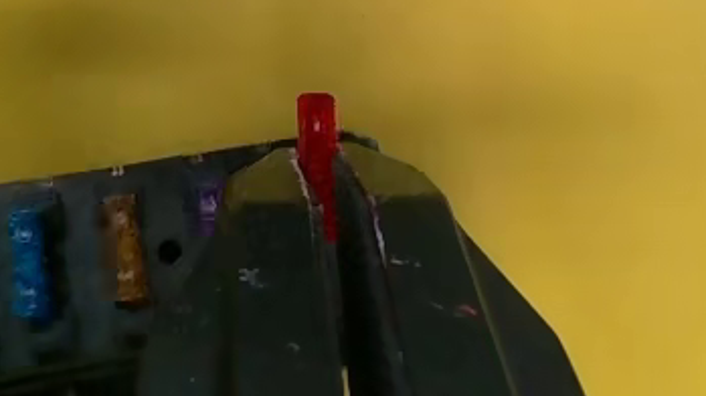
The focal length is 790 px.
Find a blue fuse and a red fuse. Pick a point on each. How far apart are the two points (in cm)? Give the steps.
Blue fuse: at (33, 287), depth ≈ 15.2 cm
Red fuse: at (316, 108), depth ≈ 10.2 cm
Gap in the image plane ≈ 6.1 cm
Depth gap = 15.2 - 10.2 = 5.0 cm
Straight-line distance = sqrt(gap in the image plane^2 + depth gap^2) = sqrt(6.1^2 + 5.0^2) = 7.9 cm
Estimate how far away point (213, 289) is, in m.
0.069
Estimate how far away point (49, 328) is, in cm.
15.4
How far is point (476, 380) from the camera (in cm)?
6.0
